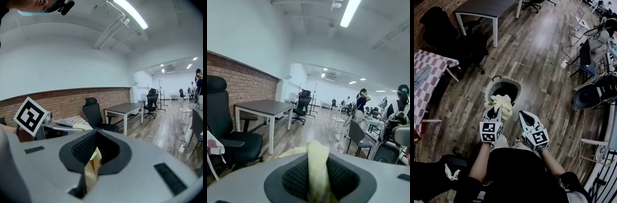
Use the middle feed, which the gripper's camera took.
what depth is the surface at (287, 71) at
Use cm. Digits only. 277.2
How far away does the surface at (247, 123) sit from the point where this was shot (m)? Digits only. 1.025
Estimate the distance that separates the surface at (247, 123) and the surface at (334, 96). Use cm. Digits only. 506.2
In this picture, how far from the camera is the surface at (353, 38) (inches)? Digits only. 96.3
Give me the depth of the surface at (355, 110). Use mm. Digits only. 2197
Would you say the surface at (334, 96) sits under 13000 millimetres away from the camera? yep
